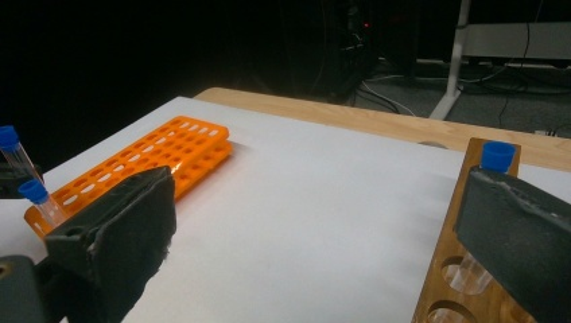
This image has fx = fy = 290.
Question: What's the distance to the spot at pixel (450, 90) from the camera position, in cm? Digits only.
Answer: 154.9

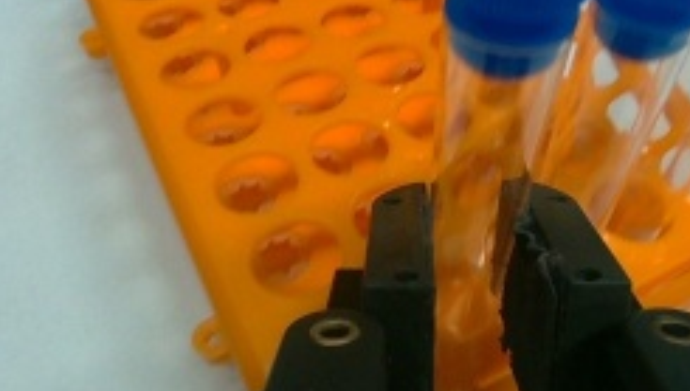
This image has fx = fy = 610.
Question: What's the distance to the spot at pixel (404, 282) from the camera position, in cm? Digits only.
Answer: 7.7

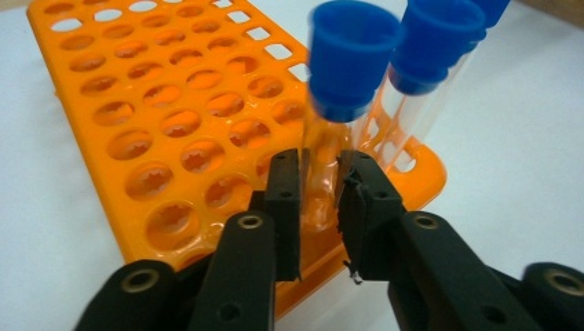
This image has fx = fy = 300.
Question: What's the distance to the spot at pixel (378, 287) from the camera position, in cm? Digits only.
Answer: 14.1

